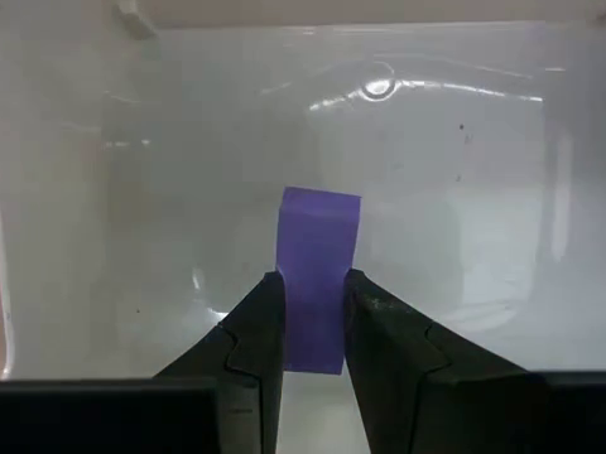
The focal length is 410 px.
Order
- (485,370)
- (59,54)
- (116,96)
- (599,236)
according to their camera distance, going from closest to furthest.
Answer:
(485,370), (59,54), (116,96), (599,236)

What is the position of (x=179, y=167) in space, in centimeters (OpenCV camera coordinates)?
(-3.9, -1.9, 12.7)

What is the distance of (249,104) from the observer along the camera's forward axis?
127 mm

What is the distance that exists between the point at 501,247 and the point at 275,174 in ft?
0.262

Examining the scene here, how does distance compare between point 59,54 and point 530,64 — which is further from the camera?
point 530,64

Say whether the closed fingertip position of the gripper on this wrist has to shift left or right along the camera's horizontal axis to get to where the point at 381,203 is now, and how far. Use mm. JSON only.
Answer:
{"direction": "right", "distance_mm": 21}

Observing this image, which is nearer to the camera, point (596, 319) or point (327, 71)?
point (327, 71)

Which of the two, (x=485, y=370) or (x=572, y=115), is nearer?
(x=485, y=370)

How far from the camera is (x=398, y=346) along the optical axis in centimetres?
7.2

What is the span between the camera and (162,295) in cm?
13.3

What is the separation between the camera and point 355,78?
0.129 meters

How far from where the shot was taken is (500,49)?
0.131 metres

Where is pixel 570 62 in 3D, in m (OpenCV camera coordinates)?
(0.084, -0.052, 0.133)

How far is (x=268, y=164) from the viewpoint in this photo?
131 mm

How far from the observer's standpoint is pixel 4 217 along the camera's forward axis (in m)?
0.086

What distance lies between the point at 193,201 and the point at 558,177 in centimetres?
12.0

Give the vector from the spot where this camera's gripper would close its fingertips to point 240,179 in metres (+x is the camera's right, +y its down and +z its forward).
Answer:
(-0.025, -0.033, 0.021)

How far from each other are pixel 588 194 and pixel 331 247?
98 millimetres

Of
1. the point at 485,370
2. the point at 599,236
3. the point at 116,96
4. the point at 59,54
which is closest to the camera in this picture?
the point at 485,370

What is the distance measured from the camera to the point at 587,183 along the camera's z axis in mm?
141

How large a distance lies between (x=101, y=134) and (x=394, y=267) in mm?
103

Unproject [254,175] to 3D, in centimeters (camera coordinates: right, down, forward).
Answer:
(-1.6, -1.6, 13.1)

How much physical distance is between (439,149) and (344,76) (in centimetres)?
3.9

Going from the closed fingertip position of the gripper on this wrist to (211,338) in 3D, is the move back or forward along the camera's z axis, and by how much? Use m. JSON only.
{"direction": "back", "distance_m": 0.040}

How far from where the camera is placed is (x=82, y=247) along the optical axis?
116mm

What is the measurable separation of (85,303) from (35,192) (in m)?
0.037

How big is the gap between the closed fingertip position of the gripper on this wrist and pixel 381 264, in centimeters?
3.7
